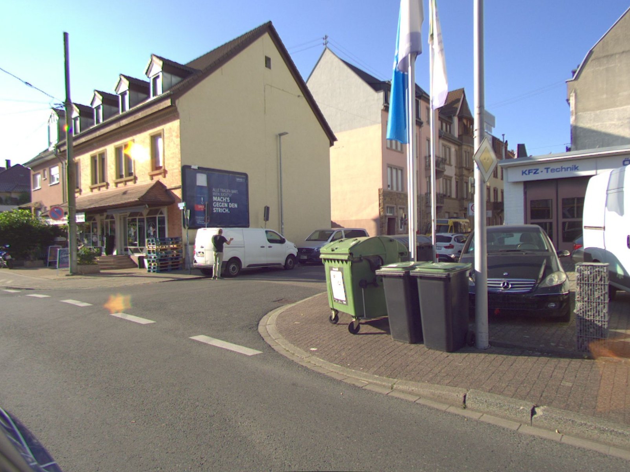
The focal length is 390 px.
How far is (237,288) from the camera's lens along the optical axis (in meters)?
12.1

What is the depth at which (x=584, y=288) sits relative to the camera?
4.37m

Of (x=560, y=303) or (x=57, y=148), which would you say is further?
(x=57, y=148)

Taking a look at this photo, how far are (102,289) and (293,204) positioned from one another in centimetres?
1257

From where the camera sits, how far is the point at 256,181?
21.5 meters

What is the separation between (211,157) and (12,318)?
1259 centimetres

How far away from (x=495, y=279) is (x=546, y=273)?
0.76 metres

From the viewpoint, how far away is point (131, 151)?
2120 cm

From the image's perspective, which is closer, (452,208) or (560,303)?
(560,303)

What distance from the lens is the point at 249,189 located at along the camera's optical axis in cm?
2111

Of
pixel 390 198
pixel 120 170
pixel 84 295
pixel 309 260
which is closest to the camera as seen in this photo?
pixel 84 295

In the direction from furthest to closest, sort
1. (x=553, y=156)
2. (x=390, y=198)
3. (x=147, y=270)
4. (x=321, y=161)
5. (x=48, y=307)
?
(x=390, y=198), (x=321, y=161), (x=147, y=270), (x=553, y=156), (x=48, y=307)

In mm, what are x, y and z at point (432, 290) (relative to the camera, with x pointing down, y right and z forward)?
(649, 1452, 4810)

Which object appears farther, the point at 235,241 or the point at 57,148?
the point at 57,148

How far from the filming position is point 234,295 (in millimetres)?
10946

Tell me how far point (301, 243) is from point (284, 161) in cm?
526

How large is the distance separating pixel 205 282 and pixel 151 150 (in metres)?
9.27

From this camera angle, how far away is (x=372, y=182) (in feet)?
105

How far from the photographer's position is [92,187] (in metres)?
24.2

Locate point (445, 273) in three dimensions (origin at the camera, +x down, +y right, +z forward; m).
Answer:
(0.44, 1.56, 4.66)

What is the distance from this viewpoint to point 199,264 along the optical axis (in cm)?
1581

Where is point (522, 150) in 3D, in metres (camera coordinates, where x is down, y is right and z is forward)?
(-14.99, 37.34, 69.47)

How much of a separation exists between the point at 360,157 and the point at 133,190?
18.7m
